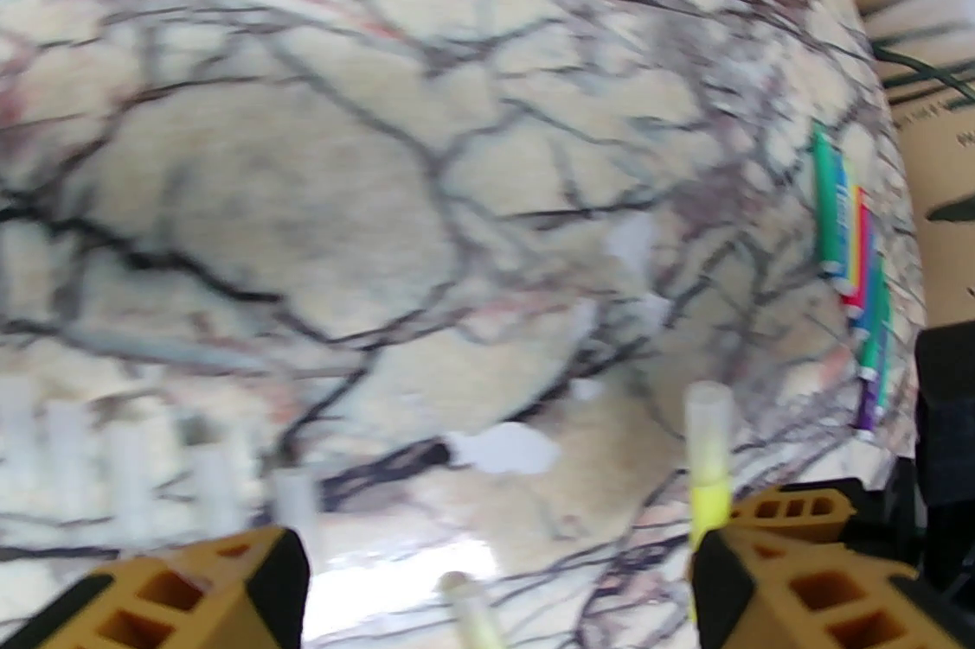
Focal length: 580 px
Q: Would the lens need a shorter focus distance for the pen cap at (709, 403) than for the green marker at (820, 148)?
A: yes
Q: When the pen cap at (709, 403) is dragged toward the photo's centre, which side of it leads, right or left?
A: left
